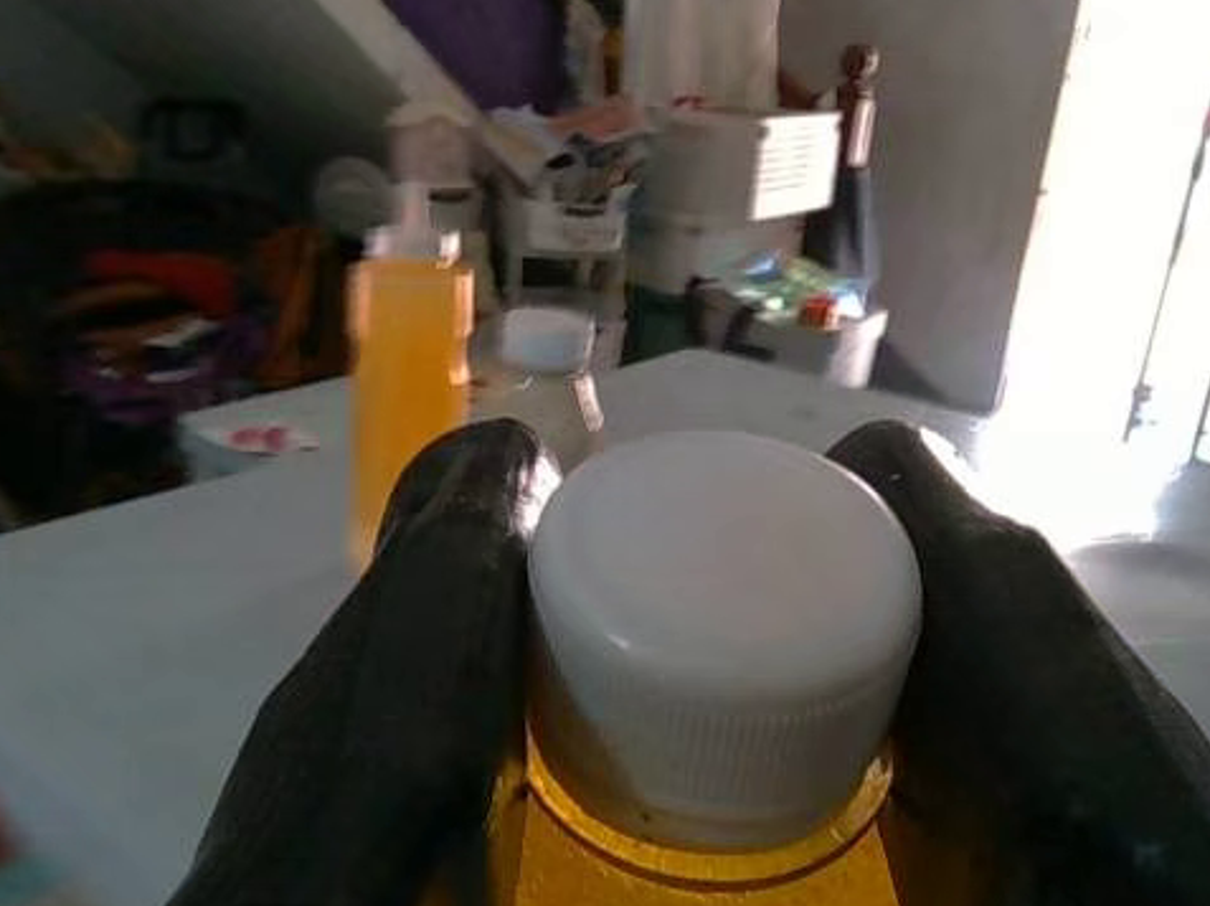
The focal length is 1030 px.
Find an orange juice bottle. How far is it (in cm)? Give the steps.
Pixel: (409, 290)
Opposite edges: (352, 373), (467, 375)
Span in the image = √((467 − 352)² + (375 − 373)²) = 115 px
Real span ≈ 5.0 cm
Distance = focal length × real span / span in the image = 1030 × 5.0 / 115 = 44.8 cm
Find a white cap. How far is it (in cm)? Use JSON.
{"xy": [724, 584], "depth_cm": 6.9}
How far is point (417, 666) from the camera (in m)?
0.061
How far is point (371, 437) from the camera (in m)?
0.458
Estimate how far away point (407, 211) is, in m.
0.439
